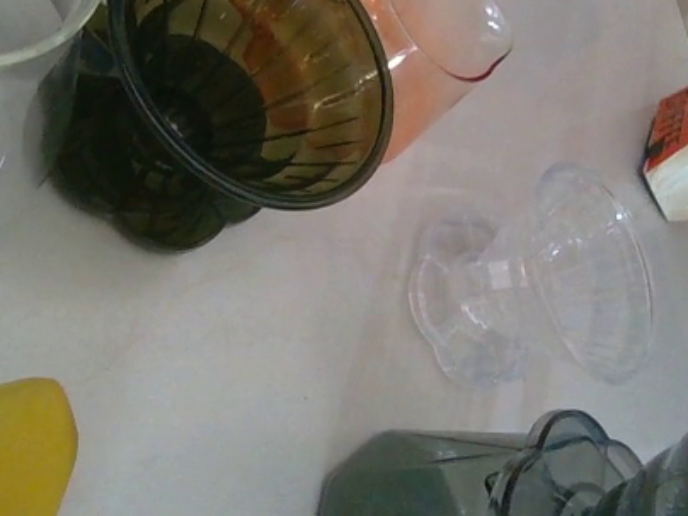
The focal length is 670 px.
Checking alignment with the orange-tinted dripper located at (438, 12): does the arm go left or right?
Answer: Right
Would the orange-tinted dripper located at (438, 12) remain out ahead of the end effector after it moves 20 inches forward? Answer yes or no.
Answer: No
